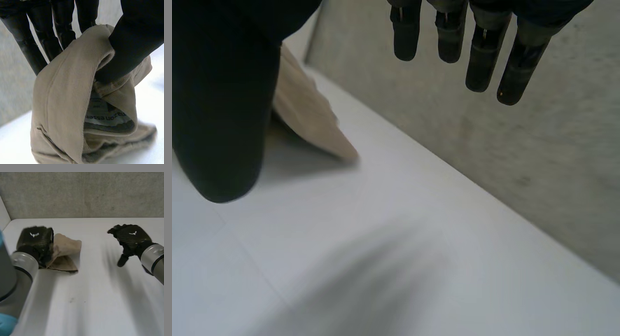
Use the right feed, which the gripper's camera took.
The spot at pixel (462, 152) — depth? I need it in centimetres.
69.1
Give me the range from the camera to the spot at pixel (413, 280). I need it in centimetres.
31.0
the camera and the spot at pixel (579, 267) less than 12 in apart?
no
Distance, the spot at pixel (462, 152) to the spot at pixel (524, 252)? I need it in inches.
11.2
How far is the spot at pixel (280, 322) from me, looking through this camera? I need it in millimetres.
212
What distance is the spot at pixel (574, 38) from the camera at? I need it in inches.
21.0
